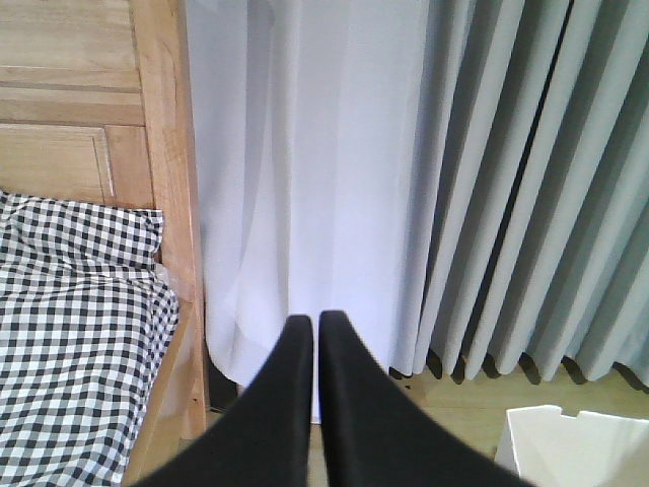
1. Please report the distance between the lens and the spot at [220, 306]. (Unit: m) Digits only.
1.036
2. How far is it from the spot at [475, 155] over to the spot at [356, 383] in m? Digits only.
1.028
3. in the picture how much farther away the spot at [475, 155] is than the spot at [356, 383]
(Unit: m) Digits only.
0.961
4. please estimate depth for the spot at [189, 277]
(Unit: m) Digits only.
0.938
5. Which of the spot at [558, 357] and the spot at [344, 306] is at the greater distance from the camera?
spot at [558, 357]
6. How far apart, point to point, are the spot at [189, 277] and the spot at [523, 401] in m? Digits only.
0.958
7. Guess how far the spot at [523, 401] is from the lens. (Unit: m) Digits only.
1.341
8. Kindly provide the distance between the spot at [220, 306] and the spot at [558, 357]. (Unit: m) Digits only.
0.902
